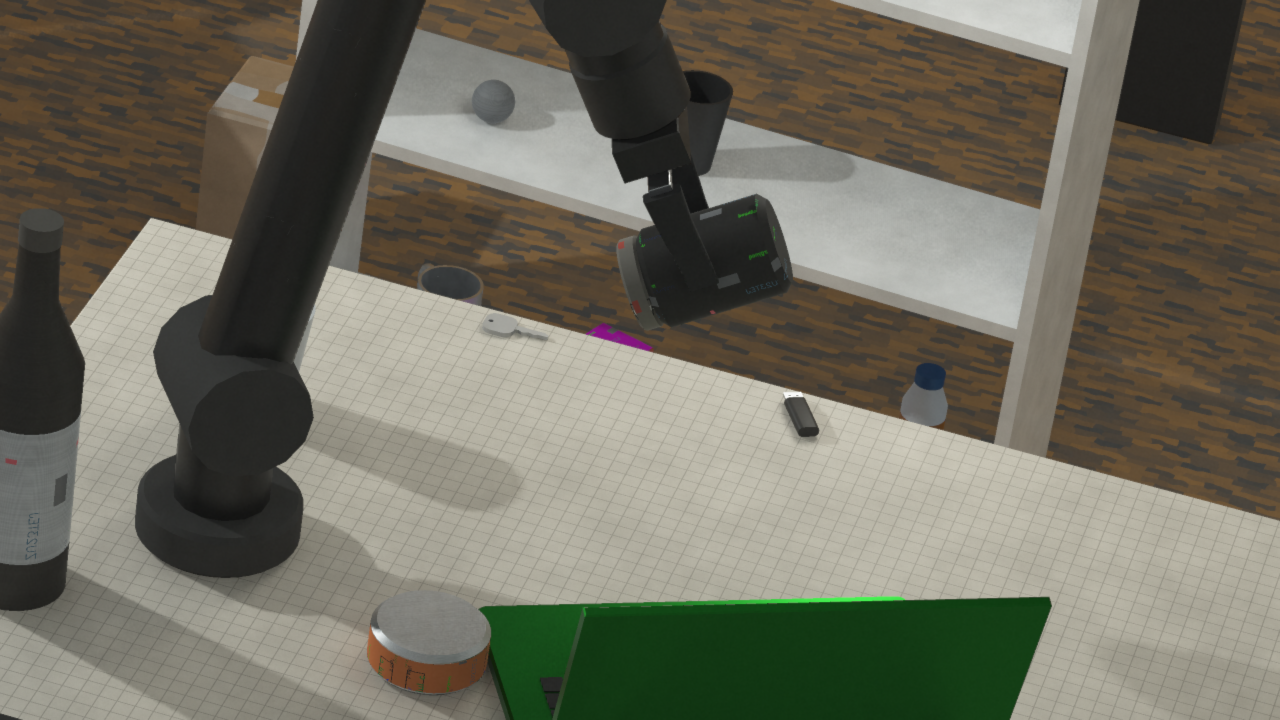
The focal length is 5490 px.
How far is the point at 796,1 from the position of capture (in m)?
6.337

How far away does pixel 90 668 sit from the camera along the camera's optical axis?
12.515 ft

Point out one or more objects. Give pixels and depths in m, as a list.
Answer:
- plug [800,414]: 4.185 m
- can [428,642]: 3.832 m

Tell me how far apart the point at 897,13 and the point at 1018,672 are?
1.449m

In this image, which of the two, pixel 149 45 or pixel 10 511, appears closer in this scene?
pixel 10 511

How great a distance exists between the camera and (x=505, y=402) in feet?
13.656

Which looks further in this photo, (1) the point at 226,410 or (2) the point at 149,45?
(2) the point at 149,45

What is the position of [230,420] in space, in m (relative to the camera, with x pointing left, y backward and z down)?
(0.288, -3.856, 0.042)

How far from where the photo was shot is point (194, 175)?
5.846m

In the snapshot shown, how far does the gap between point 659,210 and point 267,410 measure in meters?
0.310

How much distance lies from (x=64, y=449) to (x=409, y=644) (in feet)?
0.903

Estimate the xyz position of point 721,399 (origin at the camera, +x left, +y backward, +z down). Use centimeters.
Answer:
(-6.2, -420.5, 3.0)

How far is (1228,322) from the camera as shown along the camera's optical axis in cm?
586.8

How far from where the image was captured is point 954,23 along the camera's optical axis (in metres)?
5.061

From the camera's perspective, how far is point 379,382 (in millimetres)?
4163

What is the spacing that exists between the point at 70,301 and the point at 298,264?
1824 mm

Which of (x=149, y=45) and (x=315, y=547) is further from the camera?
(x=149, y=45)

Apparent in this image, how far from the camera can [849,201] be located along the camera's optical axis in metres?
5.356
